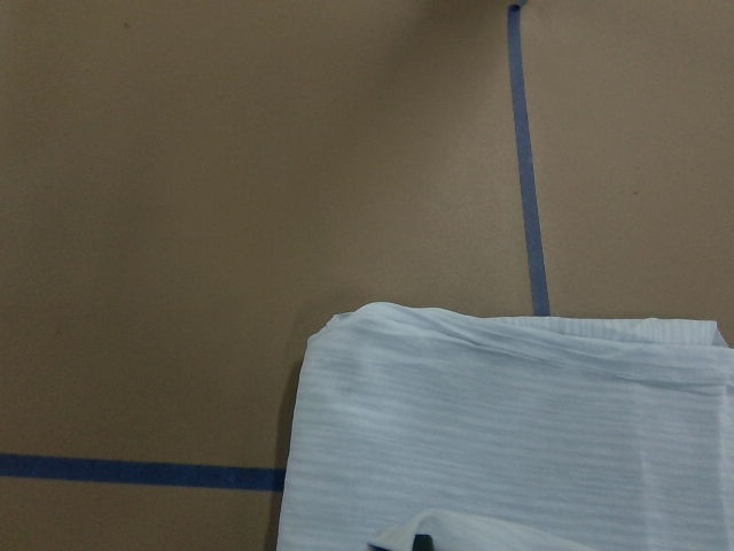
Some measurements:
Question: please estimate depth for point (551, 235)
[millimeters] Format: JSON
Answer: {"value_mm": 324}

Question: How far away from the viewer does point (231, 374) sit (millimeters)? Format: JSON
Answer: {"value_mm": 270}

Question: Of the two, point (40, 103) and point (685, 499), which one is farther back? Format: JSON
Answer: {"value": "point (40, 103)"}

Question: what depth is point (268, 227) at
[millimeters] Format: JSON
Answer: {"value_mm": 307}

